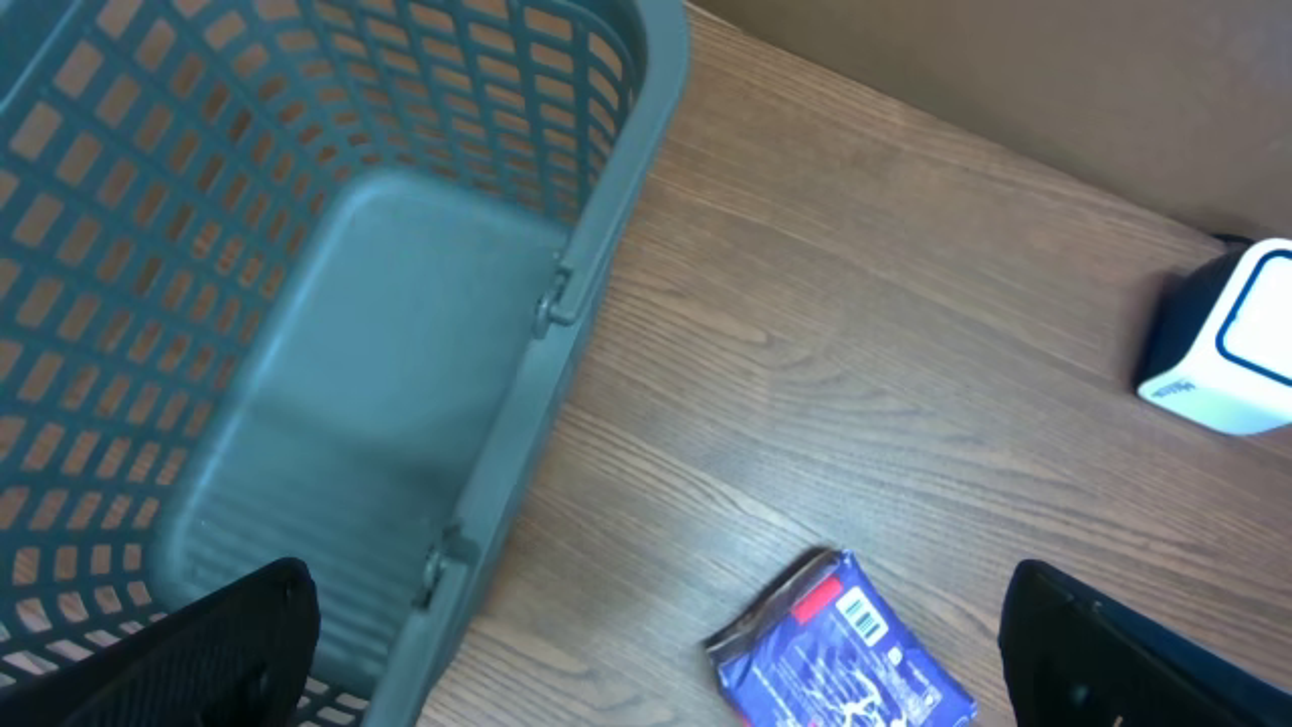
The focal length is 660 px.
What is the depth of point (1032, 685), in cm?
8.0
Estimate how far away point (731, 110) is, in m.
0.58
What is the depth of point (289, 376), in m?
0.50
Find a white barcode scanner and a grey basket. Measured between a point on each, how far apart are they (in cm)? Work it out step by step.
White barcode scanner: pixel (1218, 356), depth: about 46.5 cm
Grey basket: pixel (319, 182), depth: about 50.0 cm
Difference in the image plane: about 67.4 cm
Depth difference = 50.0 - 46.5 = 3.5 cm
Straight-line distance = sqrt(difference in the image plane^2 + depth difference^2) = sqrt(67.4^2 + 3.5^2) = 67.5 cm
